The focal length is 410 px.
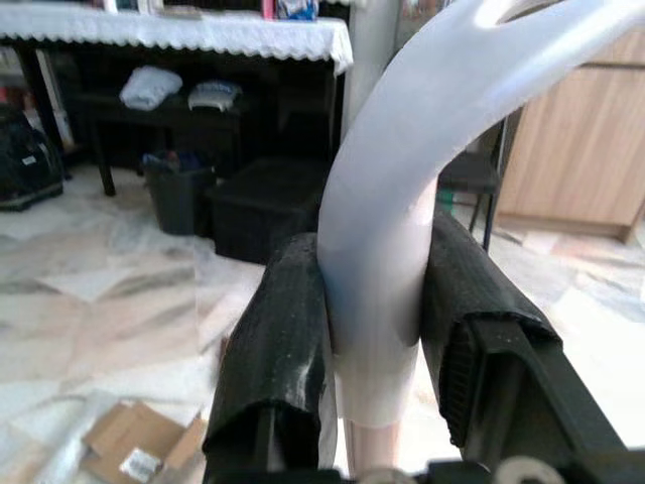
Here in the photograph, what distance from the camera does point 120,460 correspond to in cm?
75.2

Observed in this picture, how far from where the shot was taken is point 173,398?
88.6 centimetres

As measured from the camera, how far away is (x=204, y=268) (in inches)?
51.87

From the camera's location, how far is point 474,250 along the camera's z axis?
0.072 meters

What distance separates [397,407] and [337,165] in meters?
0.064

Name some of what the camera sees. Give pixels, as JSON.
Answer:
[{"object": "wooden cabinet", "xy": [574, 140]}, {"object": "white cloth", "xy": [170, 25]}]

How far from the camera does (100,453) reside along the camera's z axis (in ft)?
2.463

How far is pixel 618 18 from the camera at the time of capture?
0.229ft

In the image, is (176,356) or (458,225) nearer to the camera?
(458,225)

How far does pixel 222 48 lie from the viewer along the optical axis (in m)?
1.457

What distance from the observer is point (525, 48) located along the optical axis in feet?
0.229

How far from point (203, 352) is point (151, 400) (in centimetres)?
16.2

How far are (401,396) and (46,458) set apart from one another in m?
0.951

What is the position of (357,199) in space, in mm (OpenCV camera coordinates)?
(5, -6, 64)

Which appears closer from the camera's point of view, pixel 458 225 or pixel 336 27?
pixel 458 225

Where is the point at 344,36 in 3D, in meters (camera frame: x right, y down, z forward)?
(0.073, -0.681, 1.390)

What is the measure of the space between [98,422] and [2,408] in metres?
0.245
